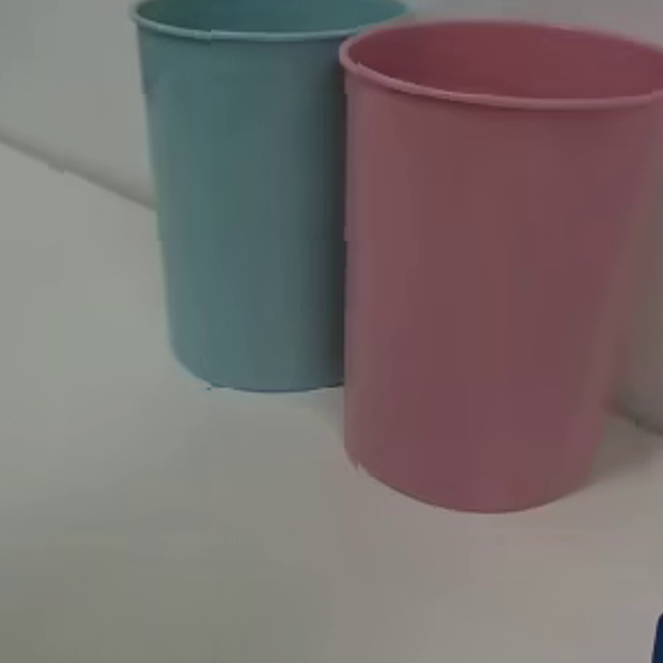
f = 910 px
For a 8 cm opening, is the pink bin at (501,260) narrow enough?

No.

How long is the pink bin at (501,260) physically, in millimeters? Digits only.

265

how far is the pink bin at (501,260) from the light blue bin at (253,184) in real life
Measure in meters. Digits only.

0.164

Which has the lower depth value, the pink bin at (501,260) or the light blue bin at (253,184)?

pink bin

